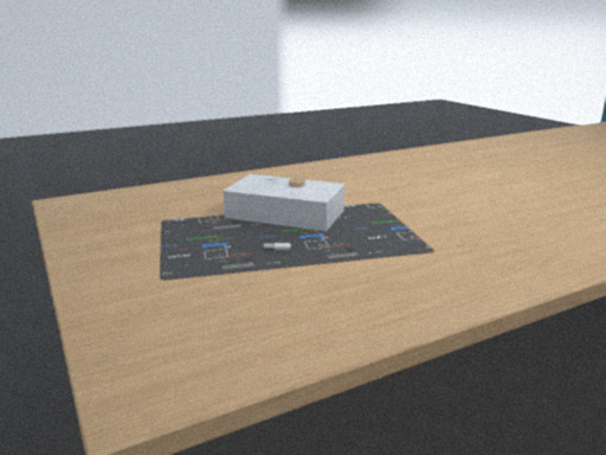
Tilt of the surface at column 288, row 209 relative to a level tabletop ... 90 degrees
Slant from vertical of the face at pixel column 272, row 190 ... 89 degrees
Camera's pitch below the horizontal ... 22 degrees
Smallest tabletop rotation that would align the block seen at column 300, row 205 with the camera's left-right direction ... 20 degrees
